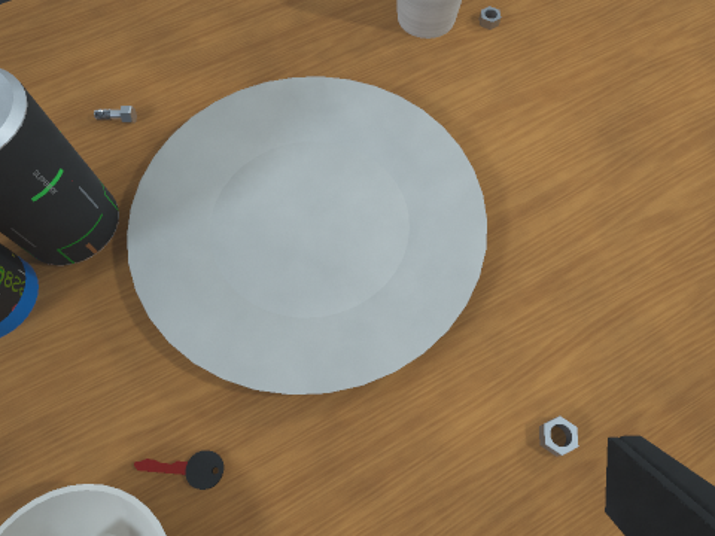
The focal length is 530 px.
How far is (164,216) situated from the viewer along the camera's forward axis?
0.365 meters

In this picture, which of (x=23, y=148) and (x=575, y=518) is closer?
(x=23, y=148)

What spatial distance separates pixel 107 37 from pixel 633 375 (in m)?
0.479

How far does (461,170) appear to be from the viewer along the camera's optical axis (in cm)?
37.7

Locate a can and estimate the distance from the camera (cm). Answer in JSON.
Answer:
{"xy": [3, 161], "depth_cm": 26.7}

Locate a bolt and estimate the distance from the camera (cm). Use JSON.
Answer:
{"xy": [118, 115], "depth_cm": 40.4}

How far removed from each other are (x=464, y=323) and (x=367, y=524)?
135 mm

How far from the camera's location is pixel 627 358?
338mm

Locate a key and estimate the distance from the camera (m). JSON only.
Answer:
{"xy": [192, 468], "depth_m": 0.309}

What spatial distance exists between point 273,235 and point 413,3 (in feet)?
0.716

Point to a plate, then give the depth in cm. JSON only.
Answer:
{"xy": [307, 235], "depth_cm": 36.9}

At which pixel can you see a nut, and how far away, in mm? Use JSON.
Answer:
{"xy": [569, 436], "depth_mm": 313}

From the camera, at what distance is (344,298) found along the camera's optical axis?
1.149ft

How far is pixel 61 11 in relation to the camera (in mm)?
460

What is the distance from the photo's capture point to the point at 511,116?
41.5 centimetres

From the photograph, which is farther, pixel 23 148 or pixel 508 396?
pixel 508 396

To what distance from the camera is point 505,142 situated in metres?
0.405

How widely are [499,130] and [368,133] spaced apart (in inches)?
4.05

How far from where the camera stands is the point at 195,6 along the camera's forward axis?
0.462m

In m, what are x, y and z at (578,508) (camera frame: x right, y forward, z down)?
(0.127, 0.303, 0.138)

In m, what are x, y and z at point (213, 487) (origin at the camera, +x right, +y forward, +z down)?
(-0.083, 0.308, 0.127)
